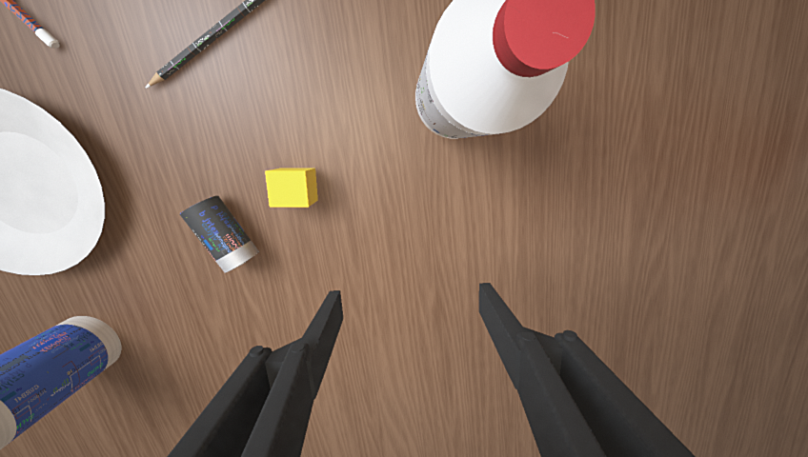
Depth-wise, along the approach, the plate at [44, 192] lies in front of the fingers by 0.12 meters.
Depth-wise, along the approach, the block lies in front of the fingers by 0.10 meters.
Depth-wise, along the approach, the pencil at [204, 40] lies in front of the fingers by 0.12 meters.
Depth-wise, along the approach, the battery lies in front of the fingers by 0.10 meters.
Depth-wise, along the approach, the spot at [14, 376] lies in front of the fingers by 0.05 meters.
